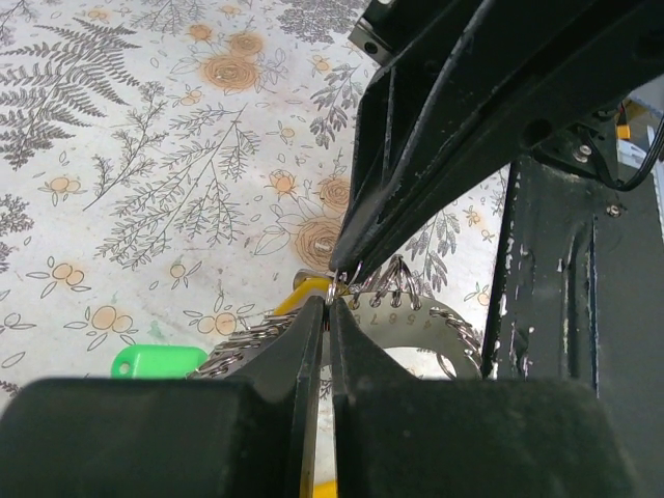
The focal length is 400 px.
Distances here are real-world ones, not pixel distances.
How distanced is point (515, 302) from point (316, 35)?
28.5 centimetres

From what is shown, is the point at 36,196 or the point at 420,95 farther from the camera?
the point at 36,196

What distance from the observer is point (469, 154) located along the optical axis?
4.91 inches

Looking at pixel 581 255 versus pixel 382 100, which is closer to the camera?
pixel 382 100

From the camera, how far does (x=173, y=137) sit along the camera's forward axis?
272mm

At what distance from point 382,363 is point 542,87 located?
86mm

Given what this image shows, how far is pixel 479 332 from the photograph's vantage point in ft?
0.783

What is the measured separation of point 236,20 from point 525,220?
29.7cm

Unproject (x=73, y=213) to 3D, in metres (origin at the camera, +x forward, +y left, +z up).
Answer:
(0.230, 0.151, 0.024)

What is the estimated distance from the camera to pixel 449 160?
0.420 feet

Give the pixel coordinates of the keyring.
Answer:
[415, 320]

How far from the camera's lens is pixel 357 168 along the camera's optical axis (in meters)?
0.165

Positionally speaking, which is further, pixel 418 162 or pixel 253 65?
pixel 253 65

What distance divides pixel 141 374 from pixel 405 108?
16.0 cm

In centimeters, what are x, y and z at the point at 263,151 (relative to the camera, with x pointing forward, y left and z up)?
(28.0, 5.0, 7.1)

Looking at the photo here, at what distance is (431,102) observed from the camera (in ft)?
0.389

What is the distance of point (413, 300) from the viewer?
0.499 feet

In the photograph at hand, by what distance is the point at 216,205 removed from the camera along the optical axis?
0.250 metres
